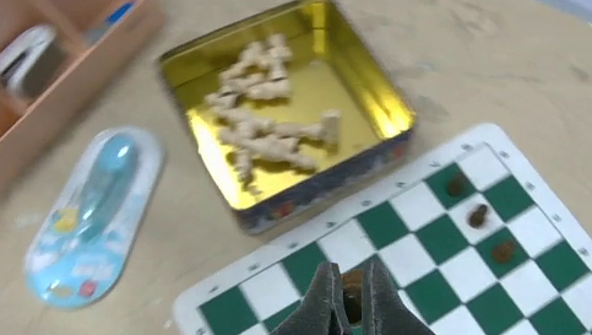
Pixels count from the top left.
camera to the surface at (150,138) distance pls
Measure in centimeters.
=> ~50.5 centimetres
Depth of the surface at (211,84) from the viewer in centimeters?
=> ~52.2 centimetres
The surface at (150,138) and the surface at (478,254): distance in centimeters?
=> ~31.1 centimetres
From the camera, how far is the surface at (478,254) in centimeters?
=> ~43.6 centimetres
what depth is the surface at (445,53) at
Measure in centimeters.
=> ~53.8 centimetres
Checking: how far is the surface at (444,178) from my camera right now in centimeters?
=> ~47.1 centimetres
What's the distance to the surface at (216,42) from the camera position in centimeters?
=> ~50.4 centimetres
